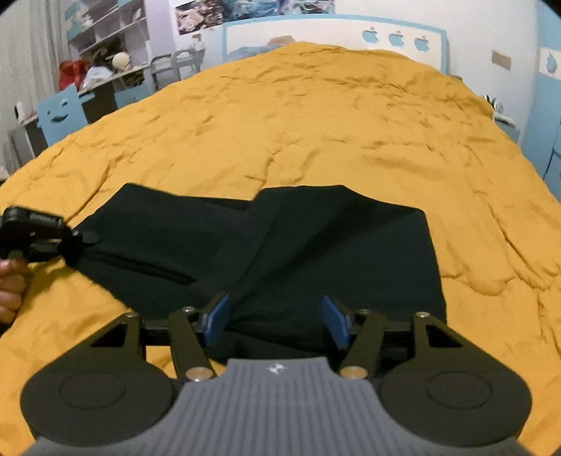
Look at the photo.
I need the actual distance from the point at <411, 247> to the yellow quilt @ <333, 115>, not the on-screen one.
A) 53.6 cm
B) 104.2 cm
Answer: A
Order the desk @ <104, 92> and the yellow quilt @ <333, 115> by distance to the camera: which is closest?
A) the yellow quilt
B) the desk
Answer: A
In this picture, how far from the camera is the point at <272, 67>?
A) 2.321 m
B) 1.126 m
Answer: B
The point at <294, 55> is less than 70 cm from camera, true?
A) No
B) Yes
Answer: A
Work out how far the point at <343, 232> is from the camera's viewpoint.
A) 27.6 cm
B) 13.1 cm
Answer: A
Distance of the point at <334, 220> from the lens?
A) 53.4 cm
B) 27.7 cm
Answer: B
